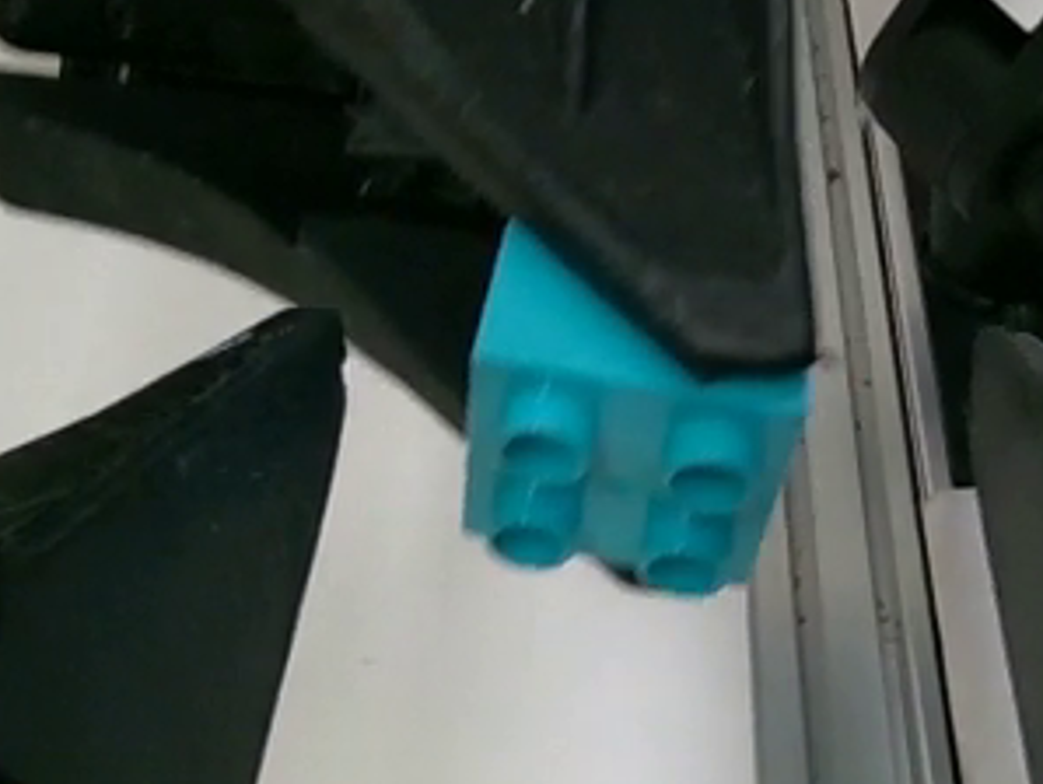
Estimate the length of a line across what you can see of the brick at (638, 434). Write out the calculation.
True span ≈ 3.1 cm
Endpoints: (470, 378), (782, 482)
Apparent span = sqrt((782 - 470)^2 + (482 - 378)^2) = 329 px
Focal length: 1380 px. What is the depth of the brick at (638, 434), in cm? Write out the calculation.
Distance = focal length * true span / apparent span = 1380 * 3.1 / 329 = 13.0 cm
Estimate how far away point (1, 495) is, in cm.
9.4
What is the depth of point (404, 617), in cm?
49.3
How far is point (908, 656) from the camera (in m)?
0.478
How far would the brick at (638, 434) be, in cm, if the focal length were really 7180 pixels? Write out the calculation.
Distance = focal length * true span / apparent span = 7180 * 3.1 / 329 = 67.7 cm
